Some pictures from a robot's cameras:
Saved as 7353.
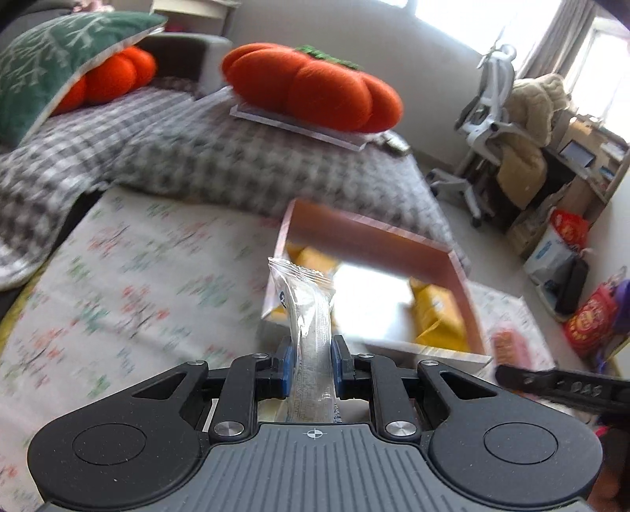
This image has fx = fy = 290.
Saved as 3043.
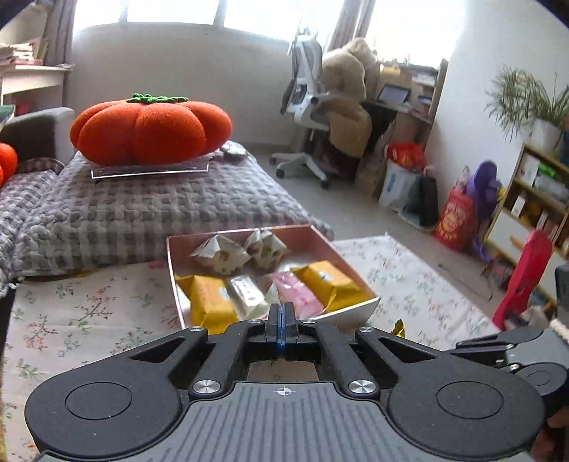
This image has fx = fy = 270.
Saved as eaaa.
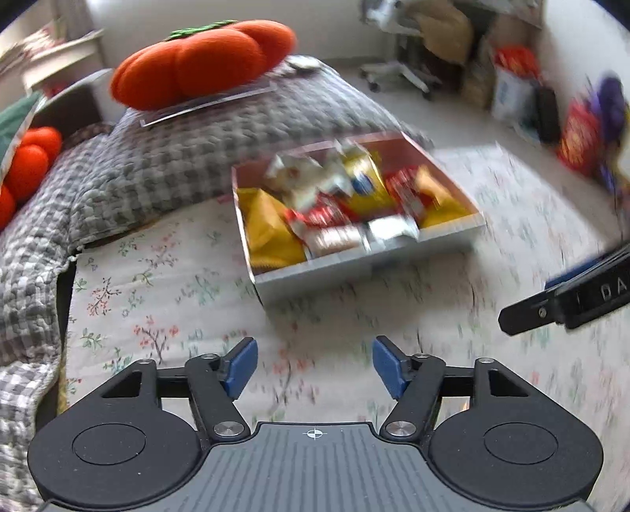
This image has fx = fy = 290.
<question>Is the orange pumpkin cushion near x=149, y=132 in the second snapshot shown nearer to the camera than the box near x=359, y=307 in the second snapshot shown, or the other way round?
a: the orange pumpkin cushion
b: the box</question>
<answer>b</answer>
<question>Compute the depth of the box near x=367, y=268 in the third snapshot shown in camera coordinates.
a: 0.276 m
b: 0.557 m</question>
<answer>a</answer>
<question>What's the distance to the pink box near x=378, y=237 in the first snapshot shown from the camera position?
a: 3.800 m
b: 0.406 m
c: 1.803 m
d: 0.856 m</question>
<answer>b</answer>
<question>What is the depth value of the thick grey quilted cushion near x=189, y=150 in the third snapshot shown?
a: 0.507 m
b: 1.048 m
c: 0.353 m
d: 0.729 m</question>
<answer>c</answer>
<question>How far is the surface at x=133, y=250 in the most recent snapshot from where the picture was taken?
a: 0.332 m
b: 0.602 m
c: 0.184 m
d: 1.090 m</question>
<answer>a</answer>
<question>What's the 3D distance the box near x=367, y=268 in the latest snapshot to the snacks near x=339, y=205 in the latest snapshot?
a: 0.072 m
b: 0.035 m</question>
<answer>a</answer>
